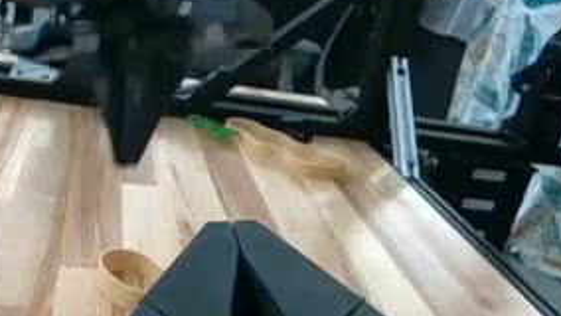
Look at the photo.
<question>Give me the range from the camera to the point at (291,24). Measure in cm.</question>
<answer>76.8</answer>
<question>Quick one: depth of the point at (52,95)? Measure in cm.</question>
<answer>71.8</answer>
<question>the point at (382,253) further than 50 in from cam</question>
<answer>no</answer>
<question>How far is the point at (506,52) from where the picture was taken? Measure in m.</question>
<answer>3.241</answer>
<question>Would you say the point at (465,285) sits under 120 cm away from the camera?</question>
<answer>yes</answer>
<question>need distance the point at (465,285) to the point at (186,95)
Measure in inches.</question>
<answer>15.0</answer>
